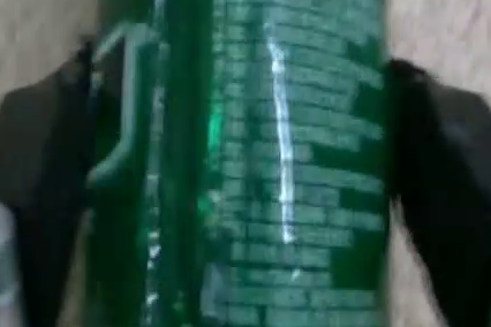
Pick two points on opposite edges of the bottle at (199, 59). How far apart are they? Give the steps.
True span ≈ 5.2 cm
Opposite edges: (98, 51), (383, 76)
Apparent span = √((383 - 98)² + (76 - 51)²) = 286 px
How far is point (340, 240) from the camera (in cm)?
9.0
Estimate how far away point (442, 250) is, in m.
0.096
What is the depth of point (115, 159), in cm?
9.7
